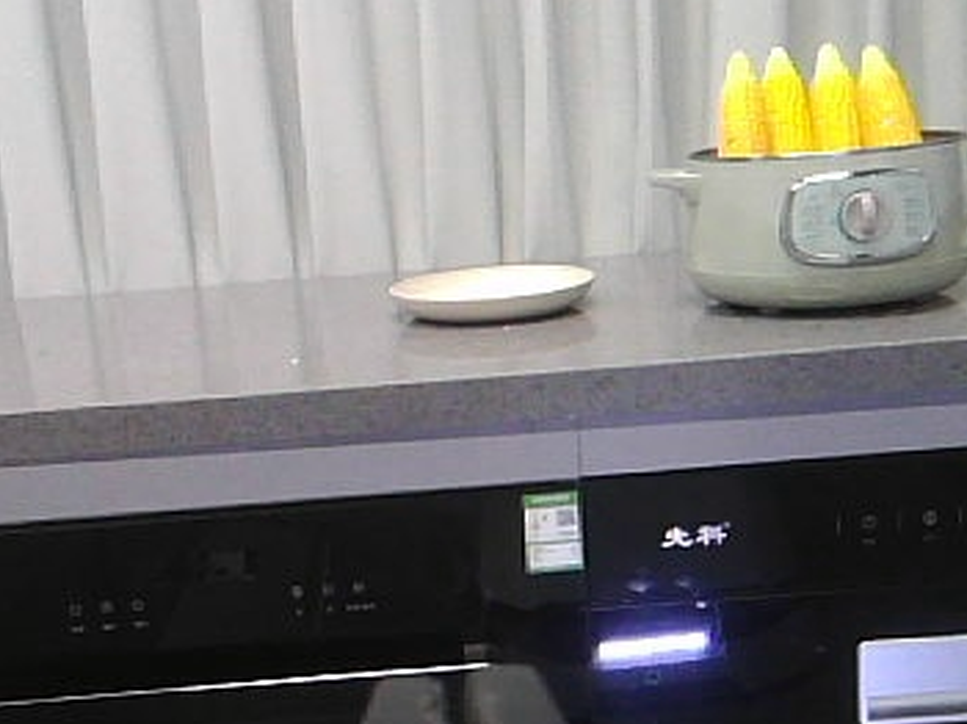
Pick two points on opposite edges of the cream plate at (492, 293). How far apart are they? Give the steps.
Physical span ≈ 18.3 cm
Edges: (399, 302), (589, 284)
Span in pixels = √((589 - 399)² + (302 - 284)²) = 191 px
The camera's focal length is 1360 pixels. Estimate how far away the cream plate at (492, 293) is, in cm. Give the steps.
Distance from the camera = focal length × physical span / span in pixels = 1360 × 18.3 / 191 = 130.3 cm
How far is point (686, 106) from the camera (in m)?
1.598
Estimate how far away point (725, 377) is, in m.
1.008
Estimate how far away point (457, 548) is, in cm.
106.0
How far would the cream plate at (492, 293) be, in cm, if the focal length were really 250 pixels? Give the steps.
Distance from the camera = focal length × physical span / span in pixels = 250 × 18.3 / 191 = 24.0 cm
